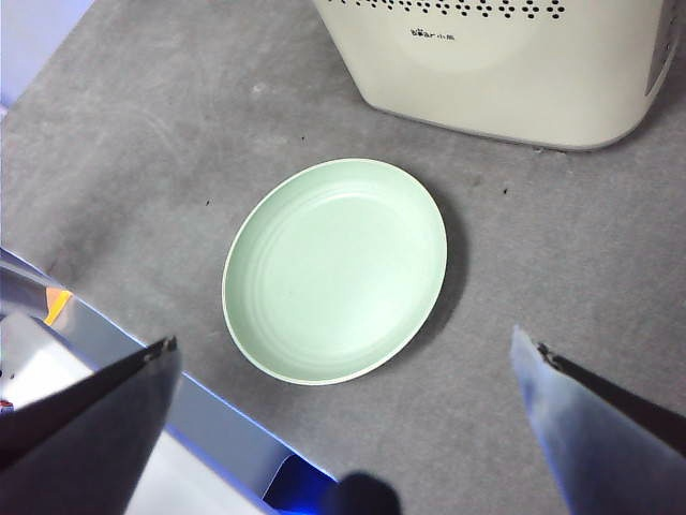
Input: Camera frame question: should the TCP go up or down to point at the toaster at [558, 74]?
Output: Up.
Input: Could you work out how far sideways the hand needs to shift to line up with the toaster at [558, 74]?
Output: Right: 0.130 meters.
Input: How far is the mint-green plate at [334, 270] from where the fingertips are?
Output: 0.274 meters.
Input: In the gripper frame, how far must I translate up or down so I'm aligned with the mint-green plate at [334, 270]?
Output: Down: 0.087 meters.
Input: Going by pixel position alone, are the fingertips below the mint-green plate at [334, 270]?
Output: Yes.
